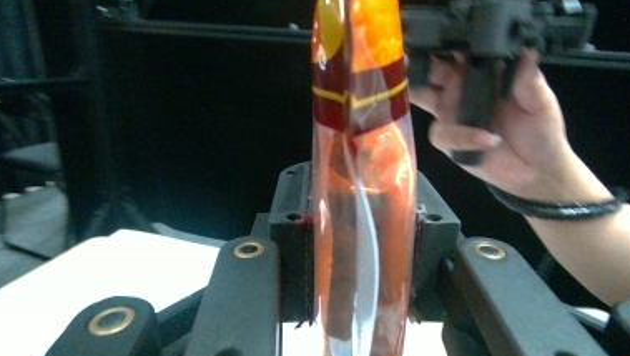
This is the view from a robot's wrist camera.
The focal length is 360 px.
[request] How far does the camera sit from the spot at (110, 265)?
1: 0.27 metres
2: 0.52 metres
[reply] 2
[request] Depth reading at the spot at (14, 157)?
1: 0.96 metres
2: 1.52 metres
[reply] 2
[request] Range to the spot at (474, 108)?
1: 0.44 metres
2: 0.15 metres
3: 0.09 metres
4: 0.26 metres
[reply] 4
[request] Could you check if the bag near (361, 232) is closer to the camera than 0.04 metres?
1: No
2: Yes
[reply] 1
